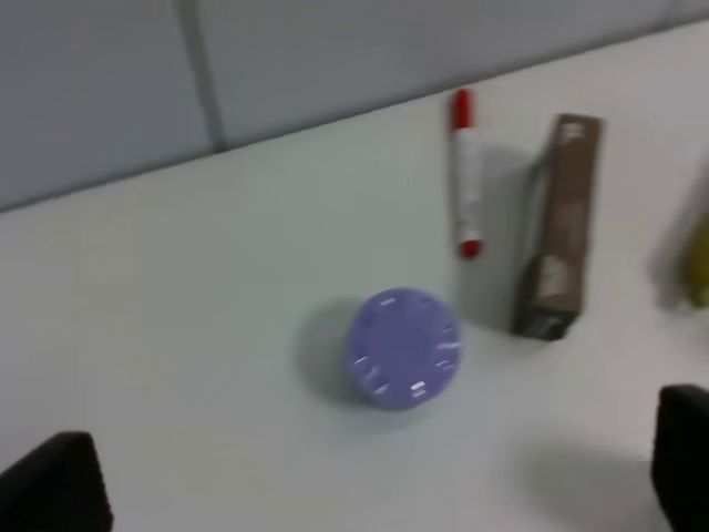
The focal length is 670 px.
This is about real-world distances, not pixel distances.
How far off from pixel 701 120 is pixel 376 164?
10.79 inches

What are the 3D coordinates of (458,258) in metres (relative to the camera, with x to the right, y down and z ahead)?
(0.079, -0.002, 0.502)

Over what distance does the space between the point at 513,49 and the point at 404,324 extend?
0.270 metres

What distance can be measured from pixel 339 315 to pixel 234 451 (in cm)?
11.6

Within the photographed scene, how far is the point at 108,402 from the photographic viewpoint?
45.1cm

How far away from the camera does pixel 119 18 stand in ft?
1.319

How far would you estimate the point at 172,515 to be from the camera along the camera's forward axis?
423 mm

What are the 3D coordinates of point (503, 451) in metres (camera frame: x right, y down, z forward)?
(0.099, 0.125, 0.445)

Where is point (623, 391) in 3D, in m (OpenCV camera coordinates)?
(0.185, 0.089, 0.465)

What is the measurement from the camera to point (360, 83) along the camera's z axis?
52.7cm

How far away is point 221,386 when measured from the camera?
0.458 metres

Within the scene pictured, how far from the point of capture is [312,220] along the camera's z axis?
51.2 cm

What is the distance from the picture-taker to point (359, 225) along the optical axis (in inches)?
20.12

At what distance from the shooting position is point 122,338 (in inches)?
18.48

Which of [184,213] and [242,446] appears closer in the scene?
[242,446]

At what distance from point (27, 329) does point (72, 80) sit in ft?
0.568

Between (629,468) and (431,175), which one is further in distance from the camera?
(431,175)

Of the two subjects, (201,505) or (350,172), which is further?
(350,172)

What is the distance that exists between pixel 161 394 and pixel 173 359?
2.4cm

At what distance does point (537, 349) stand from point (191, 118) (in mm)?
300

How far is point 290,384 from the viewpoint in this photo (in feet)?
1.508
